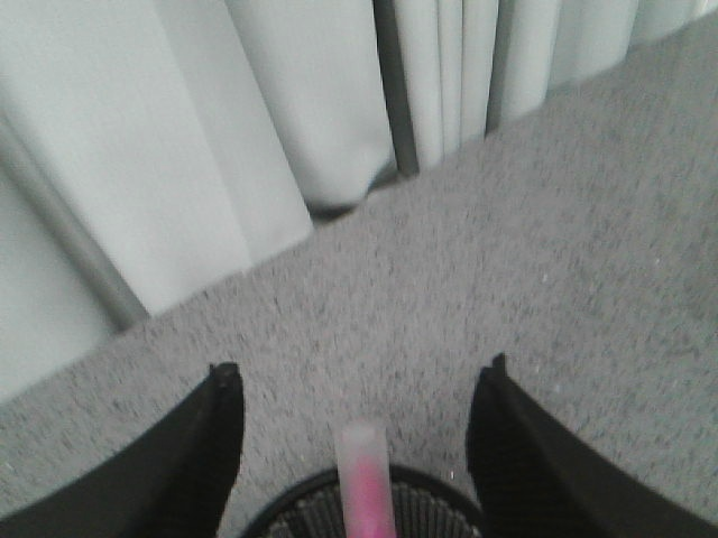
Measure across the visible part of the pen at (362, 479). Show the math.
Real size ≈ 1.5 cm
Endpoints: (339, 482), (391, 477)
Apparent size = sqrt((391 - 339)^2 + (482 - 477)^2) = 52 px
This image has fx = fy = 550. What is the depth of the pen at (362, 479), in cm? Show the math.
Depth = focal length * real size / apparent size = 550 * 1.5 / 52 = 15.9 cm
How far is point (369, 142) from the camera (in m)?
0.438
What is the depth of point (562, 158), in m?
0.439
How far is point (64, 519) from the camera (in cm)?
6.0
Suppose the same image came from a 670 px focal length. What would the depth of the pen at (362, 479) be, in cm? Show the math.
Depth = focal length * real size / apparent size = 670 * 1.5 / 52 = 19.3 cm
